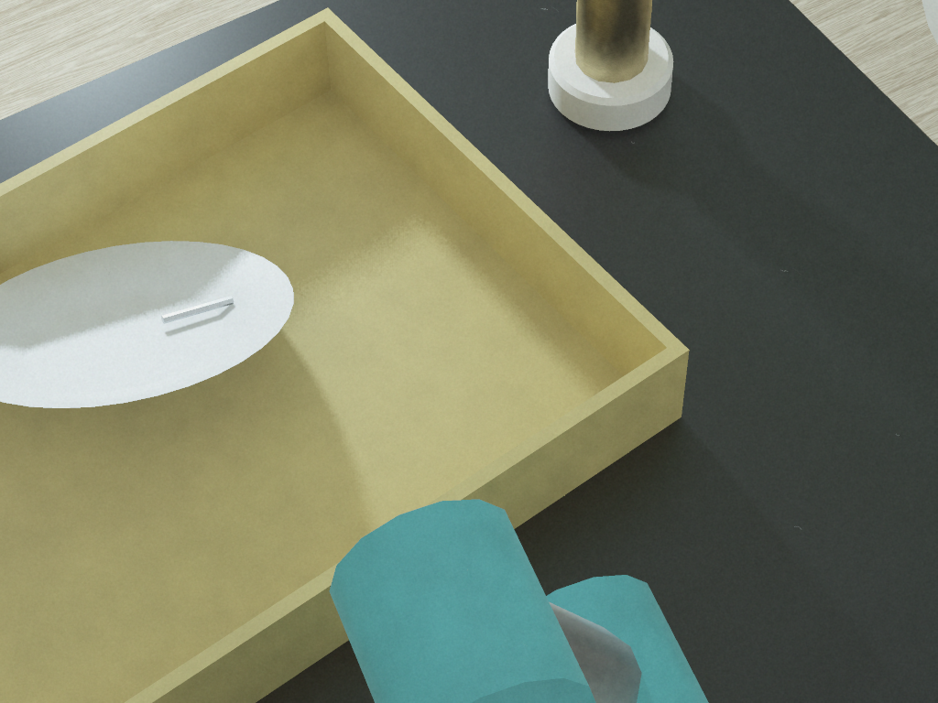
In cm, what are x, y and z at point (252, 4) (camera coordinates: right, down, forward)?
(-27.1, -43.5, 269.1)

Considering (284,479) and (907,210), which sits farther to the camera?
(907,210)

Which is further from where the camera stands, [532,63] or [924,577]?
[532,63]

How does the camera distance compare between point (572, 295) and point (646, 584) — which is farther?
point (572, 295)

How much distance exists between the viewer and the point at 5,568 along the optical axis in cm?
137.6

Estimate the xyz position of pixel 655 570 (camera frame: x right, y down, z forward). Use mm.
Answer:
(119, 140, 1373)

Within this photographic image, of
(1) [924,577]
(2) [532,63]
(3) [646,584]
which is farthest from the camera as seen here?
(2) [532,63]

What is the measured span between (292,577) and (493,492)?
142 mm

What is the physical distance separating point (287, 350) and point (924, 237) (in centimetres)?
46.1

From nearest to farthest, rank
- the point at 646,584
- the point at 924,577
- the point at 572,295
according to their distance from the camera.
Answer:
1. the point at 646,584
2. the point at 924,577
3. the point at 572,295

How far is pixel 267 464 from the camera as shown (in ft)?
4.665

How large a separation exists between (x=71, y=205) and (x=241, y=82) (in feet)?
0.495

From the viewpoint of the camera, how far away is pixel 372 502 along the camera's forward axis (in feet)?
4.603

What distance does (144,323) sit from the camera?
1463 mm

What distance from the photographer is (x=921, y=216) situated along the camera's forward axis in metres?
1.548

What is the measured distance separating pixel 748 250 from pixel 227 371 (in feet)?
1.242

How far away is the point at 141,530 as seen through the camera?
1392 mm

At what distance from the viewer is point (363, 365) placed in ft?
4.822

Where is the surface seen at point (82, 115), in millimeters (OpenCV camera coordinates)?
(-290, -177, 1617)

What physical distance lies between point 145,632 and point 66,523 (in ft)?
0.329

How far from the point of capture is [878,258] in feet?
5.002

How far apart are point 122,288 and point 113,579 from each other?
0.768 ft

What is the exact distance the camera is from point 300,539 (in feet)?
4.549
